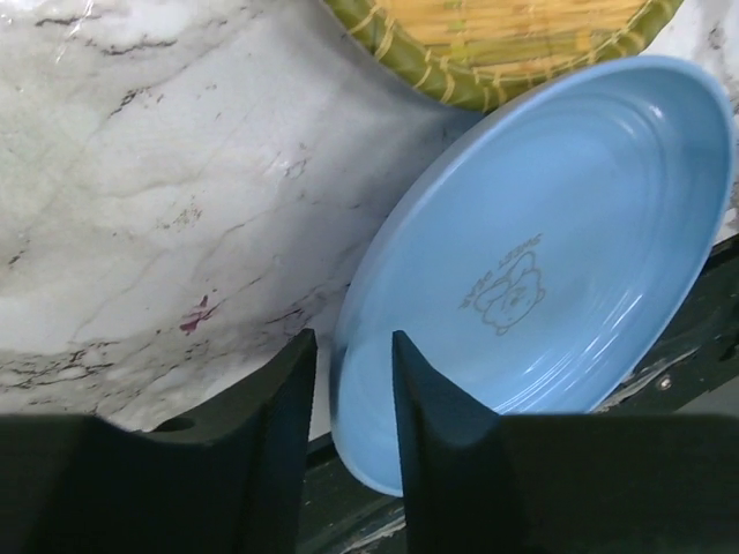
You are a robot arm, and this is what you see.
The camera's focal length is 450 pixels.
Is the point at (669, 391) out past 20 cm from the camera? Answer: Yes
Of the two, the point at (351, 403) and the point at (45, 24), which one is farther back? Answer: The point at (351, 403)
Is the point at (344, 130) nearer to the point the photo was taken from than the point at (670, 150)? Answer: Yes
